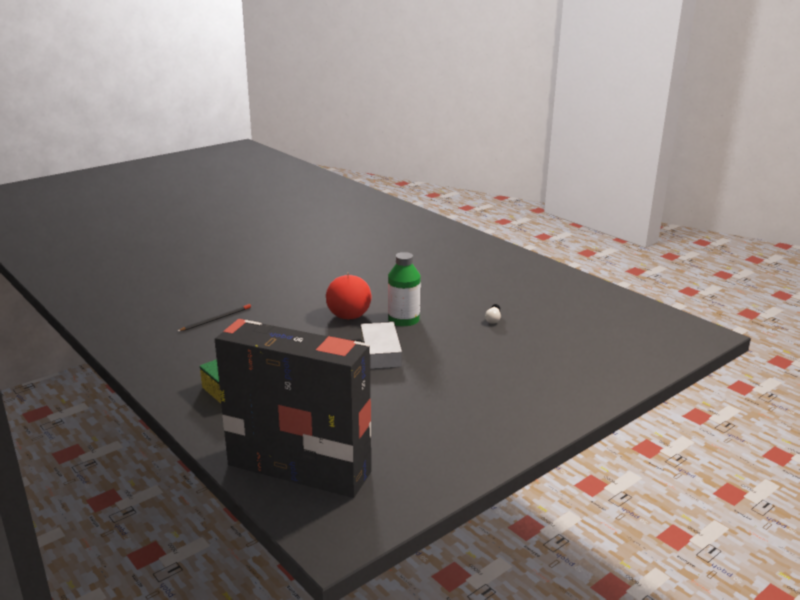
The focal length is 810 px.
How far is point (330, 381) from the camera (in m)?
0.967
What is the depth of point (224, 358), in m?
1.014
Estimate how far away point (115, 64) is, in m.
2.252
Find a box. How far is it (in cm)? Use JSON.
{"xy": [296, 405], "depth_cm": 100.3}
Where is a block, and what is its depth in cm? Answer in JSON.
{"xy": [382, 344], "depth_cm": 133.6}
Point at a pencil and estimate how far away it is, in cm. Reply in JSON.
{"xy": [215, 317], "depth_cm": 146.7}
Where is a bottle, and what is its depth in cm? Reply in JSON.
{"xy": [404, 292], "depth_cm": 142.4}
